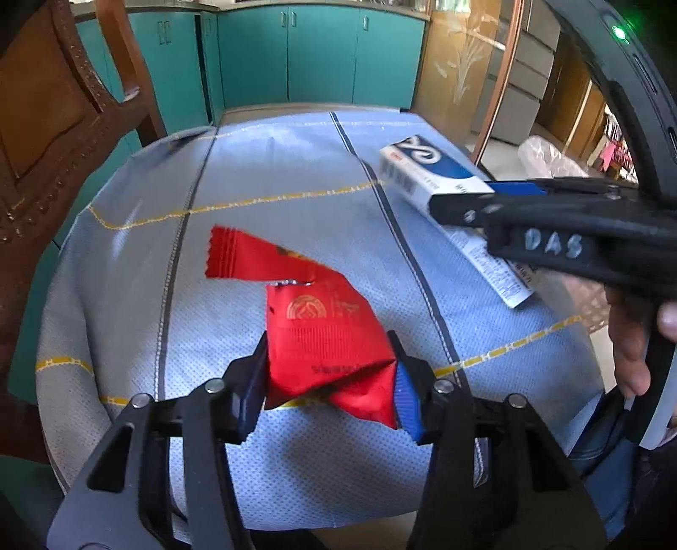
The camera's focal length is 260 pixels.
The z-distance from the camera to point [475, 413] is 6.2 centimetres.
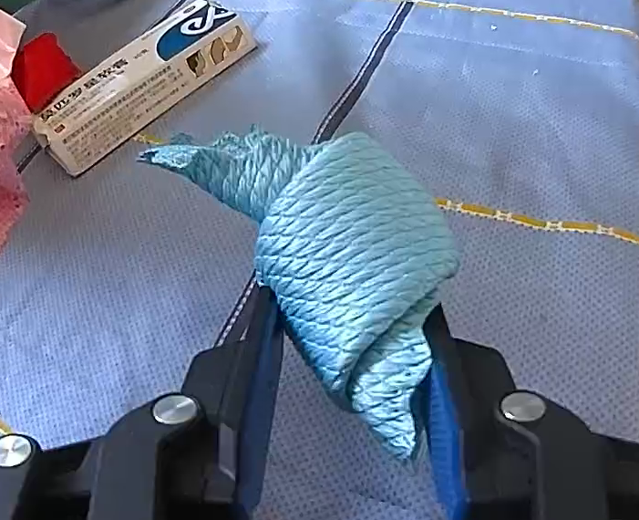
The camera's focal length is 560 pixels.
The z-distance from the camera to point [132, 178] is 26.2 centimetres.
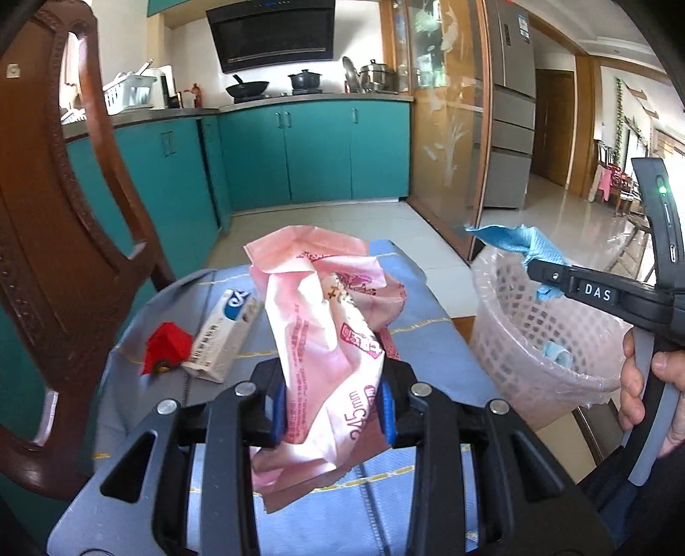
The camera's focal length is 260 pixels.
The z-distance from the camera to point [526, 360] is 19.1 centimetres.
